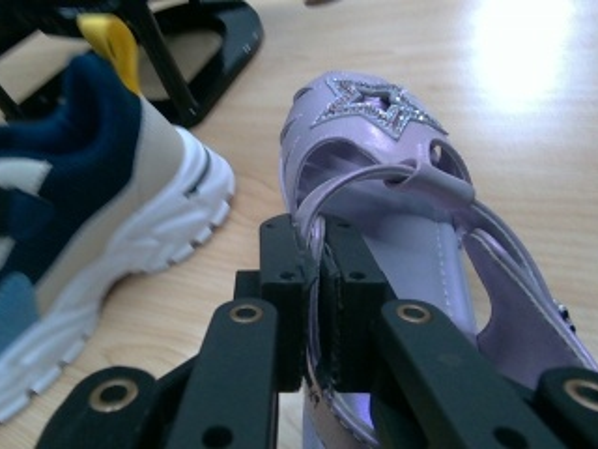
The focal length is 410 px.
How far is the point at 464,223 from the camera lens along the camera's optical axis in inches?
4.94

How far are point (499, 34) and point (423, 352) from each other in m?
0.315

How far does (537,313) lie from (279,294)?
0.230 feet

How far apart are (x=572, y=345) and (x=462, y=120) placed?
0.178m

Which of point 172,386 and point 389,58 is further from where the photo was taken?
point 389,58

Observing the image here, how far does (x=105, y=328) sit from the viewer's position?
0.208 metres

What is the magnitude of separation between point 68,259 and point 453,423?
0.187 m

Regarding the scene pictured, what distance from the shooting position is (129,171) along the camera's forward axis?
189mm

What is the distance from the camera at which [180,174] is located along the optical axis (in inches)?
8.46

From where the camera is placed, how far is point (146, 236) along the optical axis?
0.210 metres

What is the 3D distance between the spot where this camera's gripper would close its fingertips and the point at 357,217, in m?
0.028

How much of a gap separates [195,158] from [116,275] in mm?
77

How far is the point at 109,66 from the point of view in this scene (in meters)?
0.184

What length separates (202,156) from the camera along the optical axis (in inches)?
9.00

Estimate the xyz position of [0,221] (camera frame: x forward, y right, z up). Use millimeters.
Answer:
(159, -124, 1)

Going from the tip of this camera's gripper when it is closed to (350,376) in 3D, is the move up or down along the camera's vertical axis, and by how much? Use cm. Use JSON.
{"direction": "down", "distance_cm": 2.3}

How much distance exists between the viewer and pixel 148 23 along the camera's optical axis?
26.7 cm

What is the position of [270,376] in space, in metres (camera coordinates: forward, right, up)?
(0.056, -0.004, -0.021)

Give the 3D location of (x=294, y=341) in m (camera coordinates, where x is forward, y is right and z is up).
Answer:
(0.078, -0.001, -0.022)

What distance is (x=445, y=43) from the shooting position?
12.34 inches

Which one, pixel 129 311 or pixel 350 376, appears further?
pixel 129 311

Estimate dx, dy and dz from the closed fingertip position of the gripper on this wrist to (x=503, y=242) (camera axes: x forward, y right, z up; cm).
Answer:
(0.4, 5.6, 0.1)

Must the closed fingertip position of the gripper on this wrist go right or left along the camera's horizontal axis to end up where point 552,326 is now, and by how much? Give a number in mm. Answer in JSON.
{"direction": "right", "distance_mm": 60}

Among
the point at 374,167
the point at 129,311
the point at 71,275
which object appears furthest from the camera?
the point at 129,311

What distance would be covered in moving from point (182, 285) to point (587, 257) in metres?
0.187

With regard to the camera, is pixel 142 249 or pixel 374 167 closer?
pixel 374 167

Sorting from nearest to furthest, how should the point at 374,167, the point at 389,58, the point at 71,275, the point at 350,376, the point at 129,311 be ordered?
the point at 350,376 < the point at 374,167 < the point at 71,275 < the point at 129,311 < the point at 389,58
